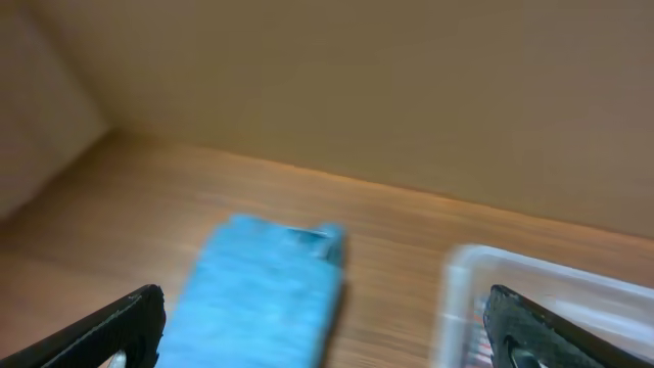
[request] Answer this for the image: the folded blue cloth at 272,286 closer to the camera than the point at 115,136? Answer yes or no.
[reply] yes
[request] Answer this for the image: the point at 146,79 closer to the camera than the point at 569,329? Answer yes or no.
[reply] no
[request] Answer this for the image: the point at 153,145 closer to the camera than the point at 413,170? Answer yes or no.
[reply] no
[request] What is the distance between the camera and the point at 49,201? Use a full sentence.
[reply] From the lens, the point at 49,201 is about 22.2 inches away.
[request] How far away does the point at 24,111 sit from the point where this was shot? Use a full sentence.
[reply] From the lens, the point at 24,111 is about 20.8 inches away.
